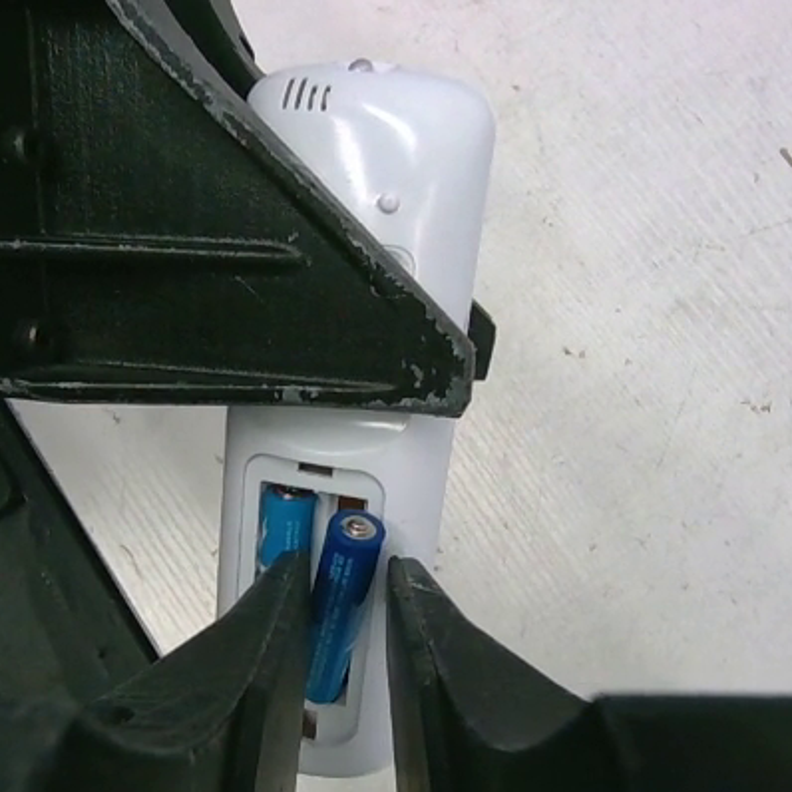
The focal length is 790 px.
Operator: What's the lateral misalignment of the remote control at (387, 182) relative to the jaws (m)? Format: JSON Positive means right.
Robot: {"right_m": 0.007}
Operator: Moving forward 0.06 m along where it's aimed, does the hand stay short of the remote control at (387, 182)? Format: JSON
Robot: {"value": false}
